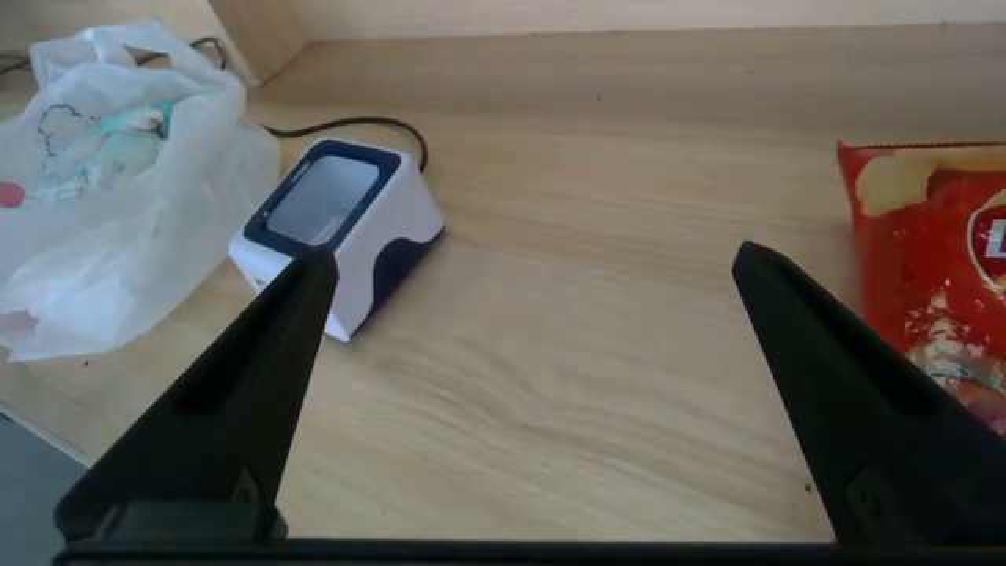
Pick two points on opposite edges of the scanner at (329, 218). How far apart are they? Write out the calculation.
True size ≈ 10.6 cm
Edge pixels: (283, 180), (402, 280)
Apparent size = √((402 - 283)² + (280 - 180)²) = 155 px
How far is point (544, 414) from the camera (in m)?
0.260
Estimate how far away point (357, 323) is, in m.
0.318
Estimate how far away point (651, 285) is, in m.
0.300
